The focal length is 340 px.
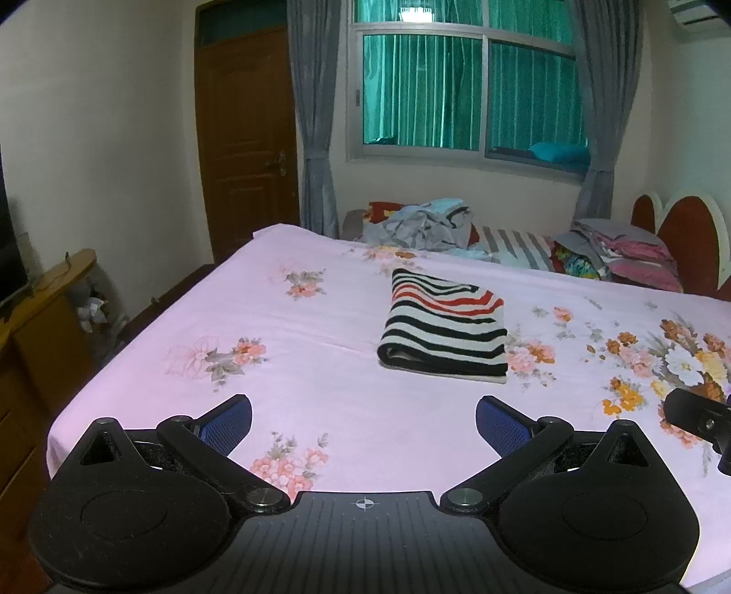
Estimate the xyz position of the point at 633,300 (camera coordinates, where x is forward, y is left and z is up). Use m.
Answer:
(0.735, -0.741, 0.046)

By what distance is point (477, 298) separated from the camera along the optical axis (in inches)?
26.28

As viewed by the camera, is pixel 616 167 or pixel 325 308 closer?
pixel 325 308

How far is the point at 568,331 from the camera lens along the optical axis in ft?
2.09

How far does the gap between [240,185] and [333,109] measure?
0.88 metres

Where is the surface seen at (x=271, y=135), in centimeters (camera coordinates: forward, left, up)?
(201.4, 64.4, 123.0)

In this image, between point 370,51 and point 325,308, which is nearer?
point 325,308

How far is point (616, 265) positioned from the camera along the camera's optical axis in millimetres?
1132

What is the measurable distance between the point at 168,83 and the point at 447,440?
2.76 m

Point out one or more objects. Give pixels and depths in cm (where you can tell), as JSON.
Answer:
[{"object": "pink floral bedsheet", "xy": [297, 374], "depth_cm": 52.2}, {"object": "red headboard", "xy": [685, 237]}, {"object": "wooden cabinet", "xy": [41, 329]}]

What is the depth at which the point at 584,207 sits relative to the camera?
71.95 inches

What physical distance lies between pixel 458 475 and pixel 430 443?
5.9cm

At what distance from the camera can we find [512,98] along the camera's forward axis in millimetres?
1717

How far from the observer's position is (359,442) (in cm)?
42.3

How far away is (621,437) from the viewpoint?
0.244 feet

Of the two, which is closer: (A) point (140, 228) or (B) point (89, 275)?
(B) point (89, 275)

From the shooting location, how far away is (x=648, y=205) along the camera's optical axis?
4.964 feet

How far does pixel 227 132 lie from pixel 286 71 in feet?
2.04
